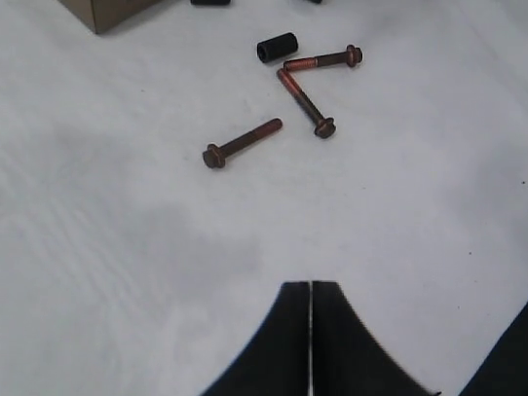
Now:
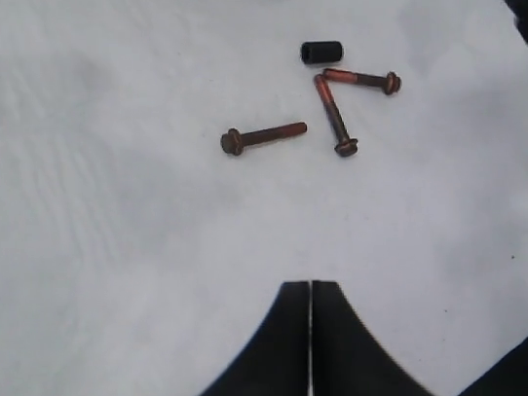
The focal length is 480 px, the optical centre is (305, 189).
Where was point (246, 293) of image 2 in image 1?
[266, 291]
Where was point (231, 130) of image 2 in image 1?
[209, 146]
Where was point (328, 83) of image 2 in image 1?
[291, 74]
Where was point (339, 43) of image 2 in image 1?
[291, 34]
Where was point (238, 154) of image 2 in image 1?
[222, 166]
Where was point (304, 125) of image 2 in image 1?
[278, 120]
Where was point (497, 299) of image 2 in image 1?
[517, 228]
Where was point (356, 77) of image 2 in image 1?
[316, 60]
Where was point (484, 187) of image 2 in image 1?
[474, 125]
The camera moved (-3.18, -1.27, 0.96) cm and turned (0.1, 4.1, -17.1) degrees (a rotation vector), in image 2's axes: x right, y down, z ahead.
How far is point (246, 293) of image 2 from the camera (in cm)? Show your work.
In image 1: (266, 291)
Lens distortion: small
Without the rotation = (266, 291) rotated by (-0.1, -4.1, 17.1) degrees = (203, 272)
Disparity in x = 203 - 246 = -43 px
Pixels from centre = 203 - 305 = -102 px
Depth = (focal length · move right - pixels from centre · move ahead) / disparity = (480 · (-3.18) - (-102) · 0.96) / (-43) = (-1526.4 - (-97.92)) / (-43) = -1428.48 / (-43) = 33.2 cm
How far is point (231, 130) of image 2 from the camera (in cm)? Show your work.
In image 1: (209, 146)
Lens distortion: small
Without the rotation = (209, 146) rotated by (-0.1, -4.1, 17.1) degrees = (190, 114)
Disparity in x = 190 - 231 = -41 px
Pixels from centre = 190 - 305 = -115 px
Depth = (focal length · move right - pixels from centre · move ahead) / disparity = (480 · (-3.18) - (-115) · 0.96) / (-41) = (-1526.4 - (-110.4)) / (-41) = -1416 / (-41) = 34.5 cm
